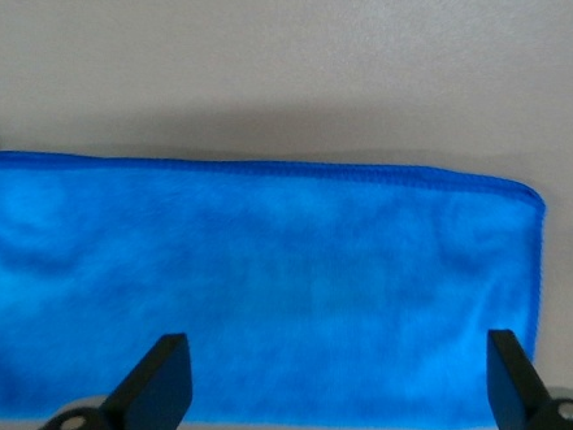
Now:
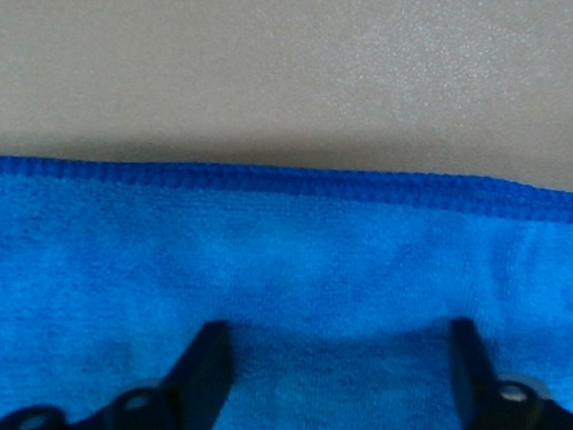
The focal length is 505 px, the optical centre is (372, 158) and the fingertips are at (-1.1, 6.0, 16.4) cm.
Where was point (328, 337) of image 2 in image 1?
[340, 258]
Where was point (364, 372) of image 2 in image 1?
[360, 278]
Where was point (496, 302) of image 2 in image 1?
[435, 237]
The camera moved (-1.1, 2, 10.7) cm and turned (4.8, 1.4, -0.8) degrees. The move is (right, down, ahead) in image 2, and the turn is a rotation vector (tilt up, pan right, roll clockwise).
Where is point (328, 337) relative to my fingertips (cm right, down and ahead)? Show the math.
Match in image 1: (340, 258)
Lens distortion: small
Corrected for the turn = (340, 258) rotated by (-4.8, -1.4, 0.8) degrees = (325, 302)
Disparity in y = 302 - 337 = -35 px
Pixels from centre = 302 - 158 = 144 px
Depth = (focal length · move down - pixels from centre · move ahead) / disparity = (505 · 2 - 144 · 10.7) / (-35) = (1010 - 1540.8) / (-35) = -530.8 / (-35) = 15.2 cm
Right of the camera = (x - centre x) · depth / focal length = (328 - 372) · 15.2 / 505 = -1.3 cm
Down from the camera = (y - centre y) · depth / focal length = (337 - 158) · 15.2 / 505 = 5.4 cm
From the fingertips = (right, down, depth) - fingertips = (-1.3, 5.4, 15.2) - (-1.1, 6.0, 16.4) = (-0.2, -0.6, -1.2) cm
Is that point where the fingertips would close? yes
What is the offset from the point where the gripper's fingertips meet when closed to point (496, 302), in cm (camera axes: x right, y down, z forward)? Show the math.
Match in image 1: (435, 237)
Lens distortion: small
Corrected for the turn = (435, 237) rotated by (-4.8, -1.4, 0.8) degrees = (422, 282)
Disparity in x = 422 - 496 = -74 px
Pixels from centre = 422 - 372 = 50 px
Depth = (focal length · move right - pixels from centre · move ahead) / disparity = (505 · (-1.1) - 50 · 10.7) / (-74) = (-555.5 - 535) / (-74) = -1090.5 / (-74) = 14.7 cm
Right of the camera = (x - centre x) · depth / focal length = (496 - 372) · 14.7 / 505 = 3.6 cm
Down from the camera = (y - centre y) · depth / focal length = (302 - 158) · 14.7 / 505 = 4.2 cm
From the fingertips = (right, down, depth) - fingertips = (3.6, 4.2, 14.7) - (-1.1, 6.0, 16.4) = (4.7, -1.8, -1.7) cm
Is that point where the fingertips would close? no
